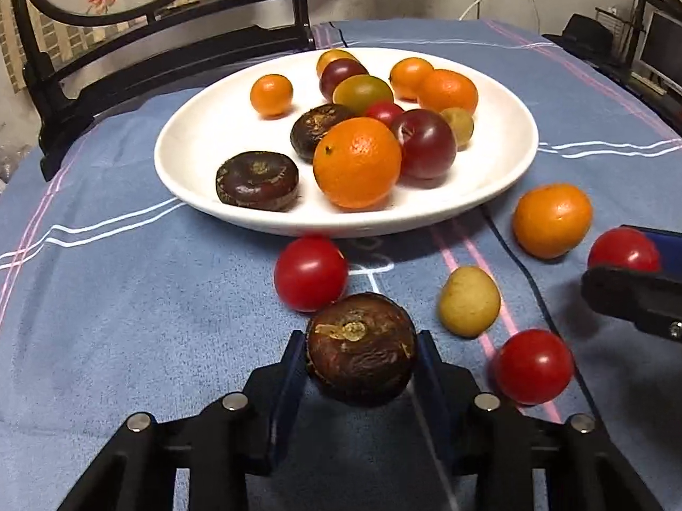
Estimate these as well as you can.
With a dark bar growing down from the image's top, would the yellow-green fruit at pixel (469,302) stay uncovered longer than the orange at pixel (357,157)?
Yes.

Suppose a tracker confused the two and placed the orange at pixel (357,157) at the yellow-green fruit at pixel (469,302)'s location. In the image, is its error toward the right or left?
Right.

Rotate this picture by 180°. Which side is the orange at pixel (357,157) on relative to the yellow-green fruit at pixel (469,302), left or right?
Right.

